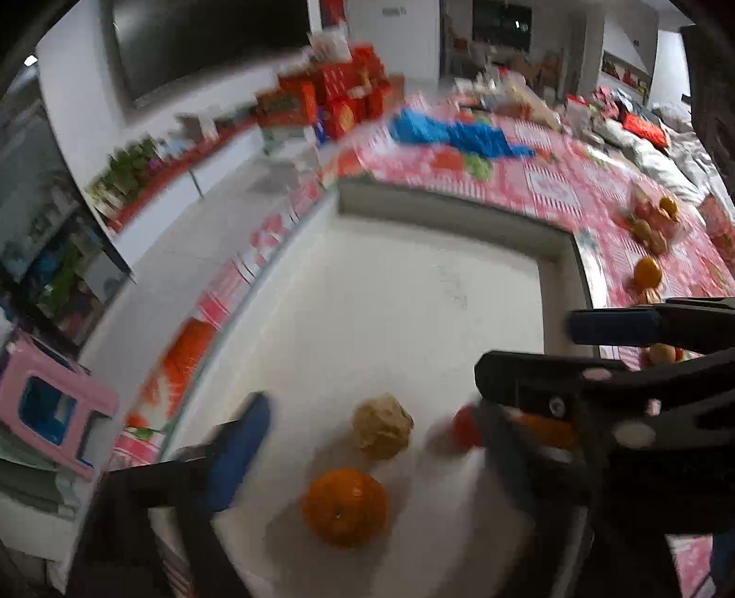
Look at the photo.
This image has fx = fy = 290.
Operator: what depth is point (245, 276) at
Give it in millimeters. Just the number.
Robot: 186
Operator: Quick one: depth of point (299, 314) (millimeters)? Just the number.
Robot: 191
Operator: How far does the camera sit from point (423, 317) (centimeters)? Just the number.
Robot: 18.5
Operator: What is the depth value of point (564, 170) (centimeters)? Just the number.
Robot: 35.0
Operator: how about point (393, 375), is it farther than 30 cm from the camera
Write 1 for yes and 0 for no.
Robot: 0
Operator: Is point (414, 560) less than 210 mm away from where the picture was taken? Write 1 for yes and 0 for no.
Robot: 1
